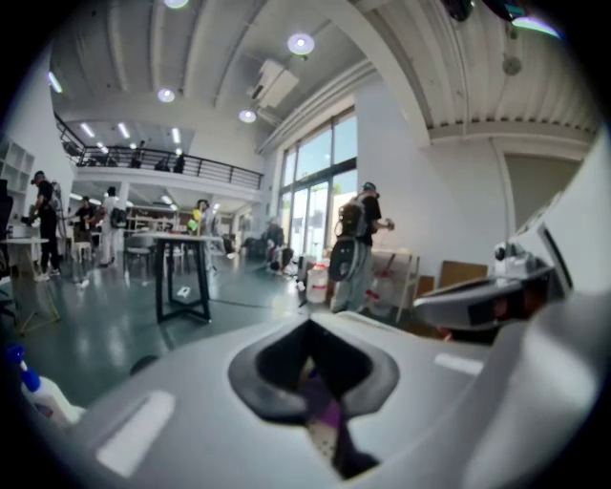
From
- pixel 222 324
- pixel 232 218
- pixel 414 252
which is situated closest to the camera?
pixel 222 324

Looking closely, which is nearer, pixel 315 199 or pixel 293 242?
pixel 315 199

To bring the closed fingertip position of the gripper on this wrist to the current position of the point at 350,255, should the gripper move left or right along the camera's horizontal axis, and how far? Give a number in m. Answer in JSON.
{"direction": "right", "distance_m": 0.412}

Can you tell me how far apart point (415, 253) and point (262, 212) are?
200.13 inches

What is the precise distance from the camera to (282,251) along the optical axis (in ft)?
9.656

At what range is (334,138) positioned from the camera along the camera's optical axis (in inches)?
127.34

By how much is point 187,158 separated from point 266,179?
124.15 inches

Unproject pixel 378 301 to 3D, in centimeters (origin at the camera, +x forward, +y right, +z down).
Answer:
(153.7, 85.7, 65.9)

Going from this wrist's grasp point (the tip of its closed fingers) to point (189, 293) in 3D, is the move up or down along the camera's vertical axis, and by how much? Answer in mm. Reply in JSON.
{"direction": "down", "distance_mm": 533}

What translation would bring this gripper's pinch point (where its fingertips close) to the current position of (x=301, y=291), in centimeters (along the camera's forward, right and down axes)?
(204.8, -8.3, 65.9)

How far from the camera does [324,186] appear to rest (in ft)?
11.443

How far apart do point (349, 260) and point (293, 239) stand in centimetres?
308.8

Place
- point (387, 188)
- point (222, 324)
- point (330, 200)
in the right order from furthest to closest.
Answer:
point (330, 200) → point (387, 188) → point (222, 324)

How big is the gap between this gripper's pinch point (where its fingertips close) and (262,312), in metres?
1.522

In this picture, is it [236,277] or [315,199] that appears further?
[315,199]

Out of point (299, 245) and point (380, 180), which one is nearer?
point (380, 180)

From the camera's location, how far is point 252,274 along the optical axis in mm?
2836

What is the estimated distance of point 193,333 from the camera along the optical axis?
2.754 feet

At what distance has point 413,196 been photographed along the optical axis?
1.713m

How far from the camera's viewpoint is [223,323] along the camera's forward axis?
1.086 meters

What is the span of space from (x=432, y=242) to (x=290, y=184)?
4111mm

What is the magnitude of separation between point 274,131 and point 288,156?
103.8 centimetres

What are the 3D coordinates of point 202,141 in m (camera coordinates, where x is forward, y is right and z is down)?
(4.001, -3.867, -3.905)

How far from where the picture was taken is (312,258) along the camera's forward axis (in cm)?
234.3

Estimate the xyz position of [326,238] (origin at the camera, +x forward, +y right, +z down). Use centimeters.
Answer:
(330.5, 46.3, -17.2)

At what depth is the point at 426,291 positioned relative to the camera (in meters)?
1.524

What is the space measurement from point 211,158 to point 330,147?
4.408 m
